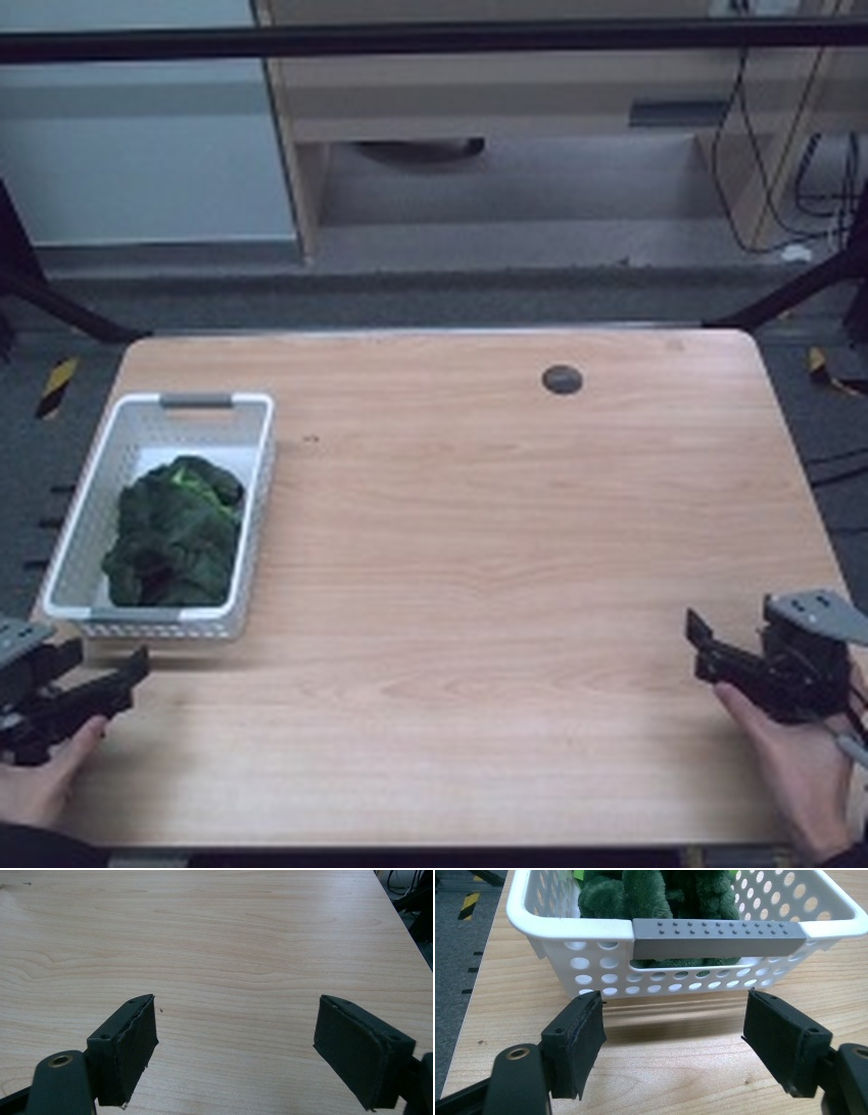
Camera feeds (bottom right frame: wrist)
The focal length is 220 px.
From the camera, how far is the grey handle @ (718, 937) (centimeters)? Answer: 9.2 cm
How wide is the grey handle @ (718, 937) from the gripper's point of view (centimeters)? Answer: 1.6 cm
